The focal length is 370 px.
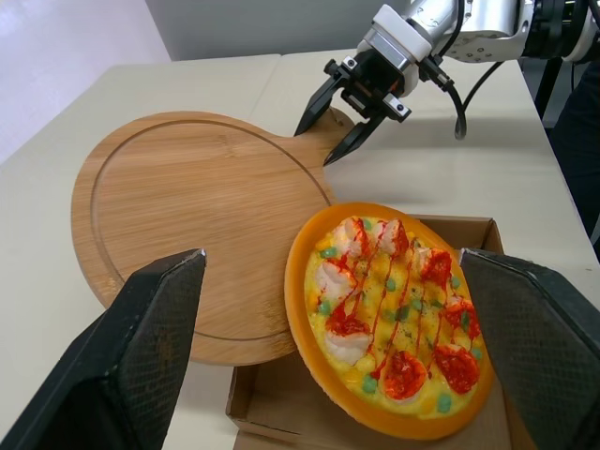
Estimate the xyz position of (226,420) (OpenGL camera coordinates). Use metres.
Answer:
(-0.053, -0.138, -0.262)

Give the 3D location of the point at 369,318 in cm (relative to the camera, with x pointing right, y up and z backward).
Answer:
(4.5, -6.1, -24.3)

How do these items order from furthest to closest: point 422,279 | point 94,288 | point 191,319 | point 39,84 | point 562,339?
point 39,84, point 422,279, point 94,288, point 191,319, point 562,339

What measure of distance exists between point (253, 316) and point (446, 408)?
0.132 meters

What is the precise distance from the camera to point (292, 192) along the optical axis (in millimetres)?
298

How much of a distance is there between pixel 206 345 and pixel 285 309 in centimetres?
5.7

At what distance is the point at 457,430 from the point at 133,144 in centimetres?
28.3

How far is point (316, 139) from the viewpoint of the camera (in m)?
0.341

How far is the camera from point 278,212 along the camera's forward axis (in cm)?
28.2

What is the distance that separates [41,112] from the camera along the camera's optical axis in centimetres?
65.2

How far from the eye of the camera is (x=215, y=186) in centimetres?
27.0

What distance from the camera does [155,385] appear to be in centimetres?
6.8

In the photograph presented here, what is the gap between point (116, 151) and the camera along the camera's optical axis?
0.250m

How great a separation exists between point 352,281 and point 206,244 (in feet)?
0.326

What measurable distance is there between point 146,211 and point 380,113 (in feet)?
0.708

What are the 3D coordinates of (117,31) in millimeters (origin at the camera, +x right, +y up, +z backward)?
(-387, 410, -774)

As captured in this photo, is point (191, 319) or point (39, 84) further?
point (39, 84)

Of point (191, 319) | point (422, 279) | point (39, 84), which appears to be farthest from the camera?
point (39, 84)

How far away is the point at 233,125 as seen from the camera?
30.9 centimetres

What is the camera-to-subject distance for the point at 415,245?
289mm

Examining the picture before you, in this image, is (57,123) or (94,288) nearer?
(94,288)

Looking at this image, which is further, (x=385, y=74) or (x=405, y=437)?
(x=385, y=74)

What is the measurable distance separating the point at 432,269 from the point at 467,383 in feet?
0.264
